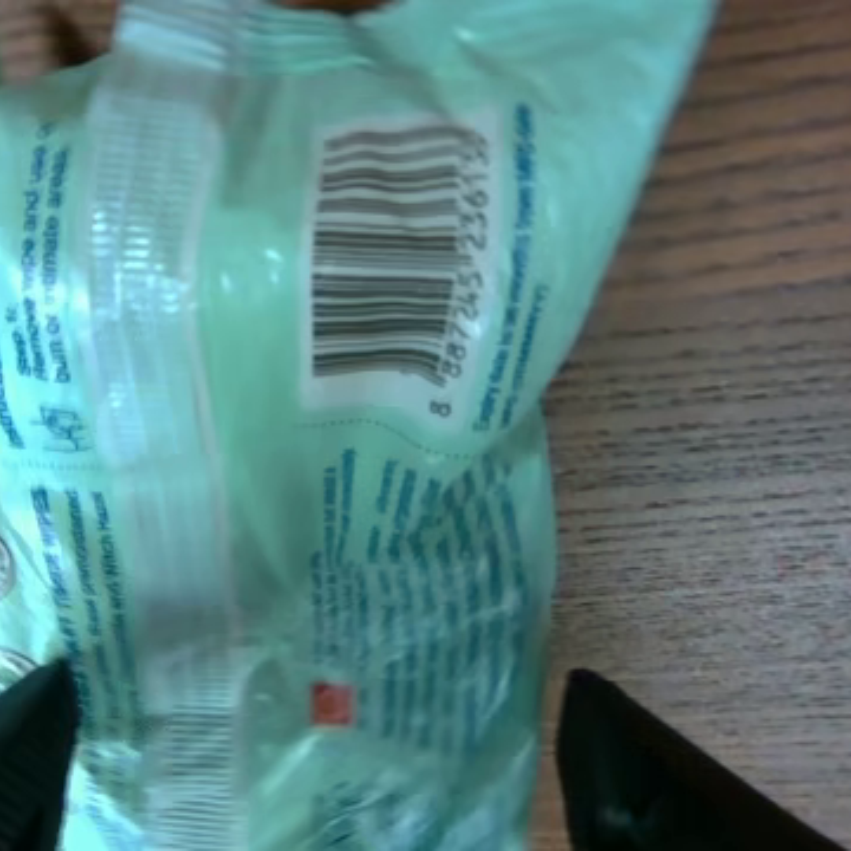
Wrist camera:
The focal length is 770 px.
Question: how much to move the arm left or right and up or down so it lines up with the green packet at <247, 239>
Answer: Left by 0.6 cm / up by 5.8 cm

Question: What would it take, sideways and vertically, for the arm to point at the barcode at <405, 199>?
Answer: Right by 0.8 cm / up by 6.1 cm

